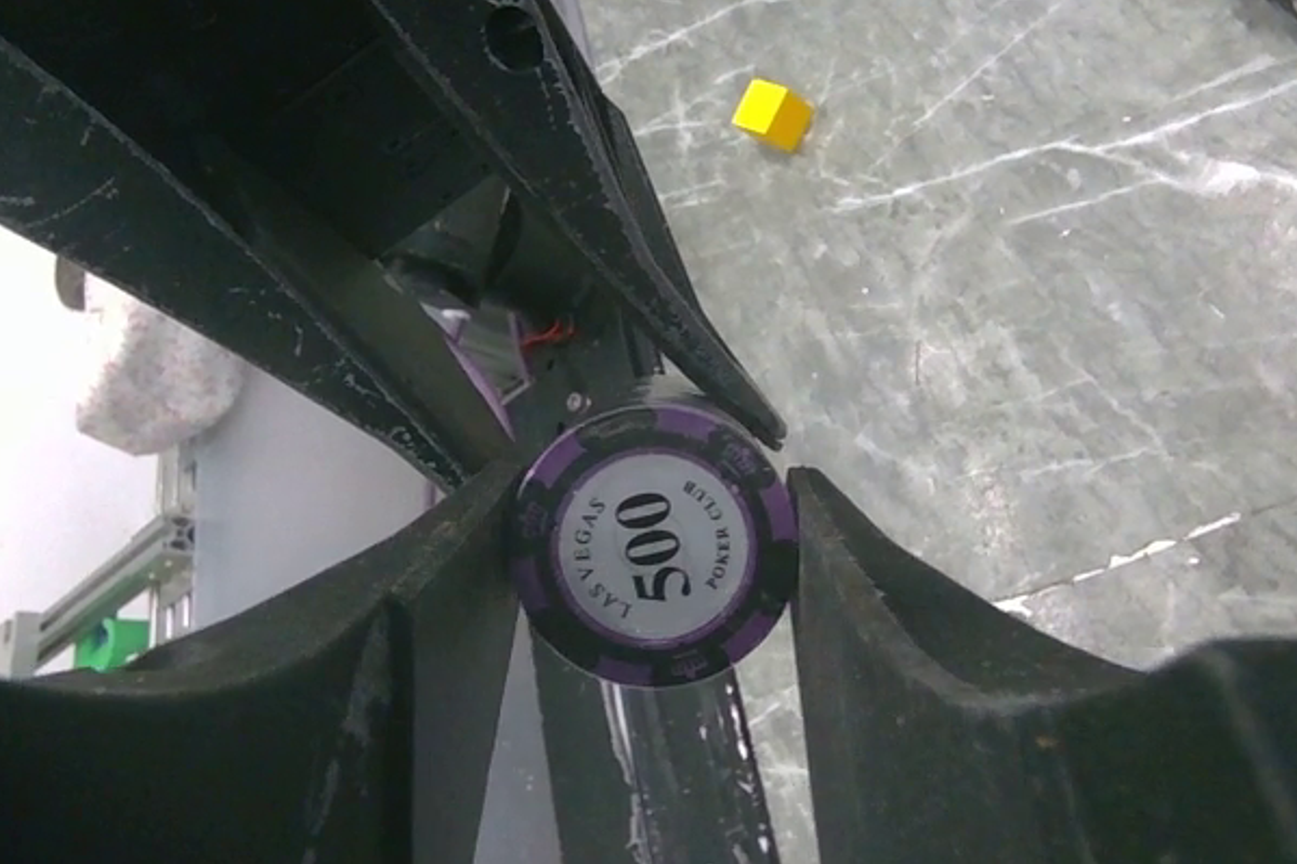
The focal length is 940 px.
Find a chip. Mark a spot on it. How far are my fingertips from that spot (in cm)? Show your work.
Where the fingertips would meet: at (651, 484), depth ≈ 14.9 cm
Chip: at (654, 520), depth ≈ 12.9 cm
Forward = object depth - fingertip depth = 12.9 - 14.9 = -2.0 cm
Right of the fingertips ≈ 0.1 cm
Down from the fingertips ≈ 0.3 cm
Total distance = √(forward² + right² + down²) = √((-2.0)² + 0.1² + 0.3²) = 2.0 cm
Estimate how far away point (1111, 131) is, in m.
0.370
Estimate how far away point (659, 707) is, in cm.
43.4
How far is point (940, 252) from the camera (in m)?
0.406
